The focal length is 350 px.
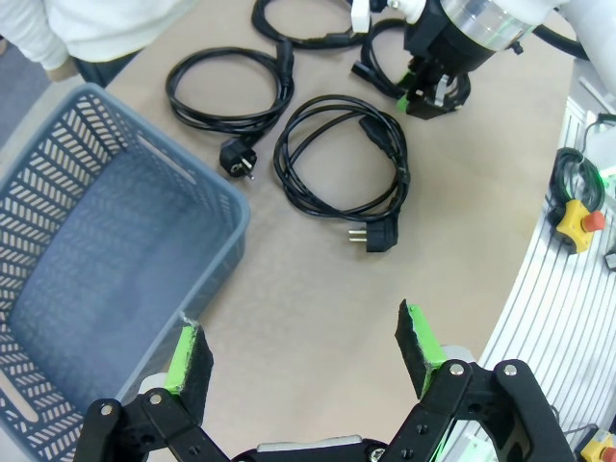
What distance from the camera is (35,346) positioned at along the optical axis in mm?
316

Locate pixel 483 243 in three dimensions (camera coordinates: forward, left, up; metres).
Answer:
(0.402, -0.218, -0.008)

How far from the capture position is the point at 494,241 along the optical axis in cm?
40.4

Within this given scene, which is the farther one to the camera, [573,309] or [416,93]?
[573,309]

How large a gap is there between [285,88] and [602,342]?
0.80m

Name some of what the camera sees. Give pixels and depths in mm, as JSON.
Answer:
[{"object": "yellow stop-button box", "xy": [575, 216], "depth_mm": 530}]

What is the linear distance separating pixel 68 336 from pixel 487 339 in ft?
1.64

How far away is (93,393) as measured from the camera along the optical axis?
31.6 cm

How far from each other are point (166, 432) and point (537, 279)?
66.3 cm

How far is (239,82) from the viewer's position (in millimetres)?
414

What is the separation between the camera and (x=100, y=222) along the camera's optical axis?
358 millimetres

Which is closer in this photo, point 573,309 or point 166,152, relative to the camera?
point 166,152

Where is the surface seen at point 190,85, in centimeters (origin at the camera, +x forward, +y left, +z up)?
(40.7, 15.6, 19.6)

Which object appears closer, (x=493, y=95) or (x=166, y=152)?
(x=166, y=152)

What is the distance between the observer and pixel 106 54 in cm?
42.6

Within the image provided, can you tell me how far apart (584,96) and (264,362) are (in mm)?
1038

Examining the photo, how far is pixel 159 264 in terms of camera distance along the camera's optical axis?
357 millimetres

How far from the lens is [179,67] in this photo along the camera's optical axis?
1.315ft
